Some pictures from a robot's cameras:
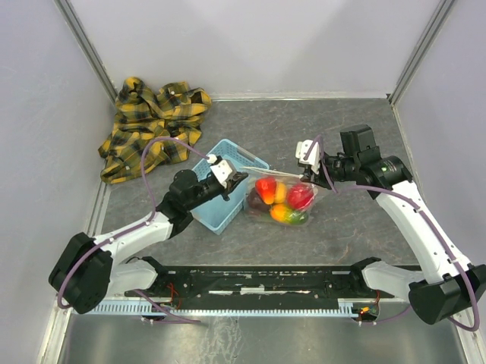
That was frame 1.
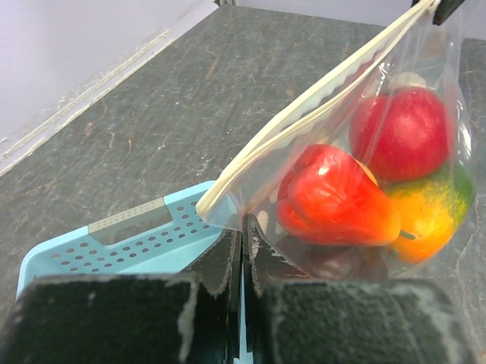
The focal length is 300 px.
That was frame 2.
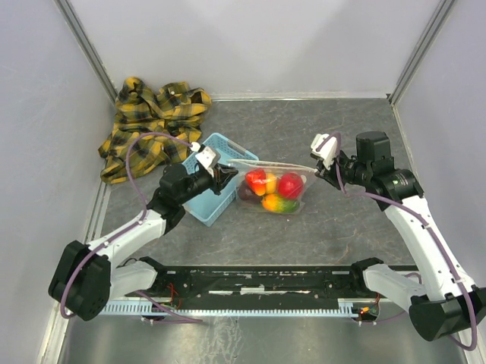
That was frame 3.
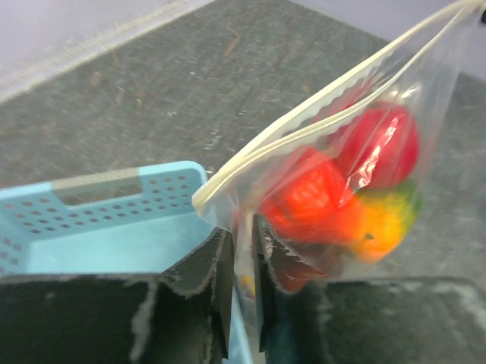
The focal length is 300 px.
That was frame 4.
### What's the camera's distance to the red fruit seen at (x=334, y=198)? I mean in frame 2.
~168 mm

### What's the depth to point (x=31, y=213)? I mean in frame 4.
~288 mm

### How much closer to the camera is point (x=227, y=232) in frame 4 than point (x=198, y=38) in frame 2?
556 mm

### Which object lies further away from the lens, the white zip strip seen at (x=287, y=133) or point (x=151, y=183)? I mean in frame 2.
point (x=151, y=183)

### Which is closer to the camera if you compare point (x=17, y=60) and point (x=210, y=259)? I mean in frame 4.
point (x=210, y=259)

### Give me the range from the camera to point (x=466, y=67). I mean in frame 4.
~589 mm

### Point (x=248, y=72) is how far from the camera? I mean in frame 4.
~535 mm

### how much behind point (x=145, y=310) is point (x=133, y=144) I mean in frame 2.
~448 mm

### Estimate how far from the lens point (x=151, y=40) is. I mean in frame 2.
~660 mm

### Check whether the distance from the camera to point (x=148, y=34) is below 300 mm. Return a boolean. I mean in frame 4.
false

